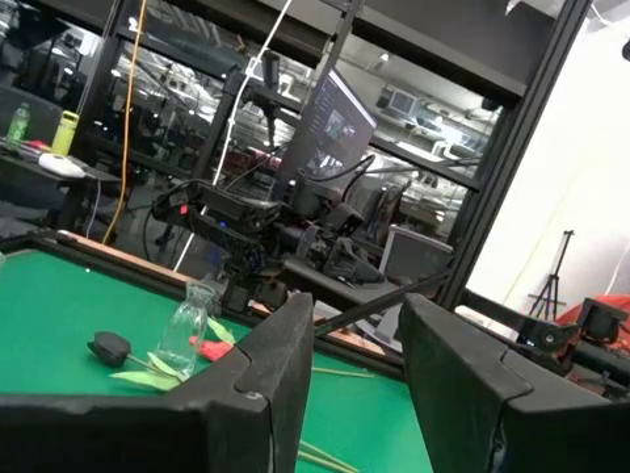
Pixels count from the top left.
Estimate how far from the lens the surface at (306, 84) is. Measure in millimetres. Close to 3547 mm.
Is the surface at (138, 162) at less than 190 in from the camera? yep
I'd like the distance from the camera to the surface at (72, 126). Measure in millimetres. That's 2222 mm.
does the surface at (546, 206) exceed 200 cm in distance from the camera yep
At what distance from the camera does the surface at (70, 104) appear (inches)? Around 125.4 in.
